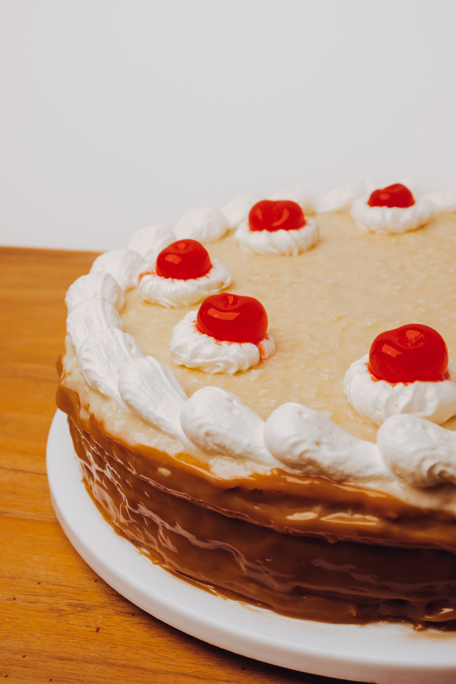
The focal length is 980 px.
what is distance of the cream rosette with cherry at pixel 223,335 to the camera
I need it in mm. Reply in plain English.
Looking through the camera, the cream rosette with cherry at pixel 223,335 is about 298 millimetres away.
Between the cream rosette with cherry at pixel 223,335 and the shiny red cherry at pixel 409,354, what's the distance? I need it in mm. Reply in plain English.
The distance separating the cream rosette with cherry at pixel 223,335 and the shiny red cherry at pixel 409,354 is roughly 58 millimetres.
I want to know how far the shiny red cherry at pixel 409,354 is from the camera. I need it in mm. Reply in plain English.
The distance between the camera and the shiny red cherry at pixel 409,354 comes out to 271 millimetres.
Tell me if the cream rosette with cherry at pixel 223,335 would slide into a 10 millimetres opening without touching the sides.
no
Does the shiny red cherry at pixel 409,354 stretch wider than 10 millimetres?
yes
